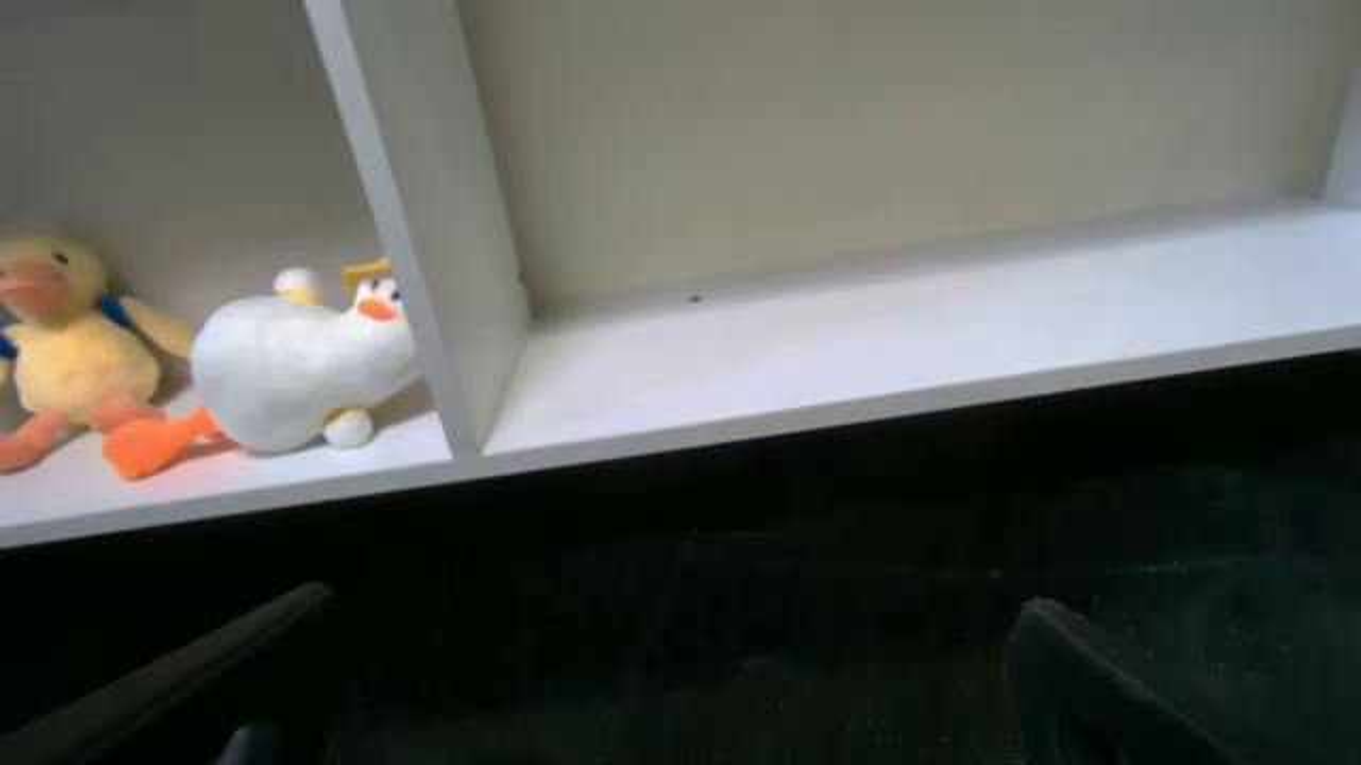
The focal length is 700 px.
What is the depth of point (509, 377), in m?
0.383
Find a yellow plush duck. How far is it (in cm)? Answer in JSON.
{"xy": [77, 338], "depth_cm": 39.2}
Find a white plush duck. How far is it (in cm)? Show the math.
Pixel: (298, 366)
Opposite edges: (245, 298), (267, 451)
Apparent size = sqrt((267 - 245)**2 + (451 - 298)**2) = 155 px
Real size ~ 7.8 cm
Distance from the camera = focal length * real size / apparent size = 700 * 7.8 / 155 = 35.2 cm
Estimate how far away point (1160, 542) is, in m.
0.321
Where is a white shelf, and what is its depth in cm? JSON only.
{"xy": [894, 349], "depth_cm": 35.5}
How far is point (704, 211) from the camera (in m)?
0.465
